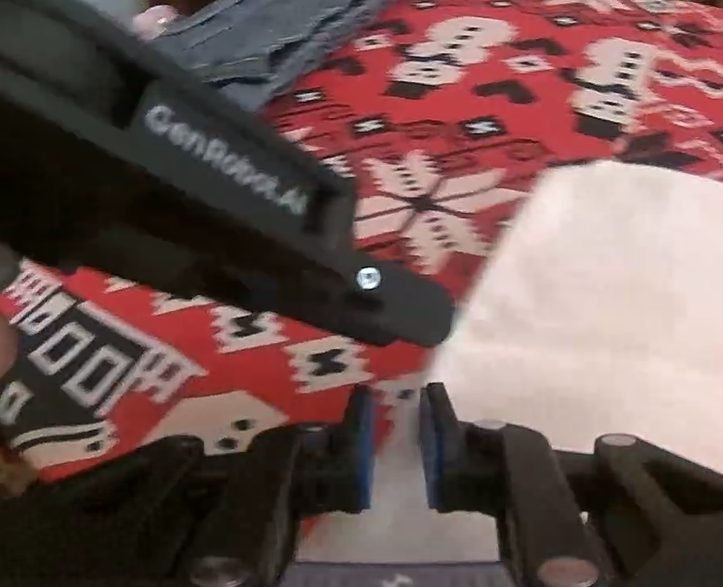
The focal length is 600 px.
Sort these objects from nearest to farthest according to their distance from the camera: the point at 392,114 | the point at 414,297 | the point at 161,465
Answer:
the point at 161,465 < the point at 414,297 < the point at 392,114

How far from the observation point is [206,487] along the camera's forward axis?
7.9cm

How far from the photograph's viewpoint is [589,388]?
15.9 cm

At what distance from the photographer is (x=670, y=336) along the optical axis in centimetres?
16.1

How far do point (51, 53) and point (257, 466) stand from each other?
0.065 meters

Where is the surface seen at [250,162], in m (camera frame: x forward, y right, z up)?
(0.095, -0.018, 0.021)

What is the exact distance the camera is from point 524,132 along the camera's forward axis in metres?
0.324

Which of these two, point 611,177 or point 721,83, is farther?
point 721,83

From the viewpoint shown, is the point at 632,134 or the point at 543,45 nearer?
the point at 632,134

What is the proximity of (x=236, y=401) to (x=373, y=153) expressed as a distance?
16.8 cm

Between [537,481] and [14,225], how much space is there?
9.7cm

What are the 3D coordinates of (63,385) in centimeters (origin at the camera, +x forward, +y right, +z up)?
(25.3, -14.0, -4.5)

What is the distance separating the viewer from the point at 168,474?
76 mm

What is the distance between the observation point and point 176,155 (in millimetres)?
84

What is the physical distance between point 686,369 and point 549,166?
0.169 meters

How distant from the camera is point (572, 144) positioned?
12.12 inches

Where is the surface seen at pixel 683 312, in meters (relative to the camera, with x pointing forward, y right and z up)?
(0.165, 0.099, -0.007)

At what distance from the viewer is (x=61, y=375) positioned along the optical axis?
25.7cm

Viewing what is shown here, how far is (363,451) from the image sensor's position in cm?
9.8

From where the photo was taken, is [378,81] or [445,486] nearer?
[445,486]

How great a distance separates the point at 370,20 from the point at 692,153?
0.299 m

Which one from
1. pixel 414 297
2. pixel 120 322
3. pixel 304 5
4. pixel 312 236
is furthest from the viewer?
pixel 304 5

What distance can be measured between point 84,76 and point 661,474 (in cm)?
10.0
